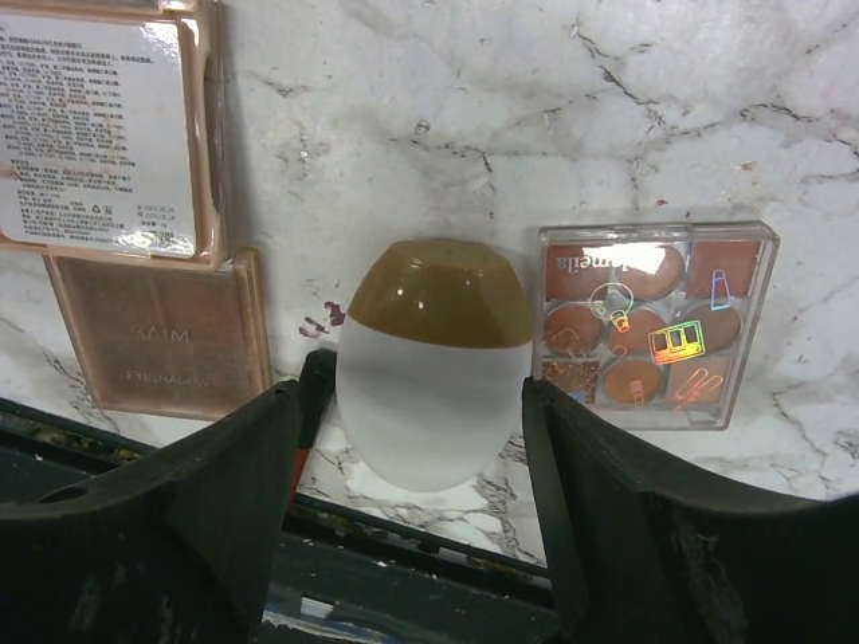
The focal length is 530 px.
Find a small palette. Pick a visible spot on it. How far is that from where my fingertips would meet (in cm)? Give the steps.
Where the fingertips would meet: at (412, 395), depth ~ 14.9 cm
Small palette: at (651, 307), depth ~ 16.1 cm
Forward = object depth - fingertip depth = 16.1 - 14.9 = 1.2 cm
Right of the fingertips ~ 7.3 cm
Down from the fingertips ~ -2.5 cm
Total distance = sqrt(forward**2 + right**2 + down**2) = sqrt(1.2**2 + 7.3**2 + (-2.5)**2) = 7.8 cm
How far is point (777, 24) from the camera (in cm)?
12.7
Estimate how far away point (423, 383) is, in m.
0.157
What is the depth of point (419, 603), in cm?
26.3
